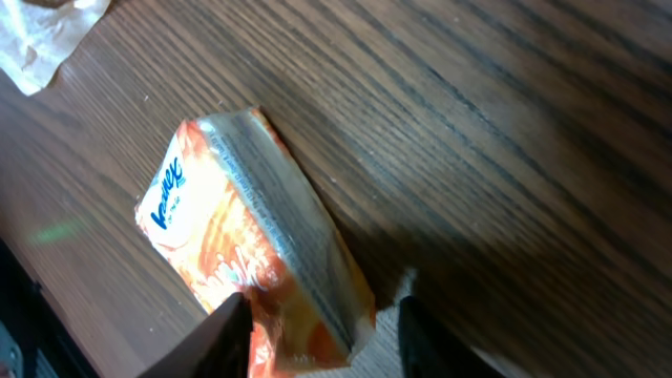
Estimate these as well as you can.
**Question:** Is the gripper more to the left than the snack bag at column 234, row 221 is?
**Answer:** no

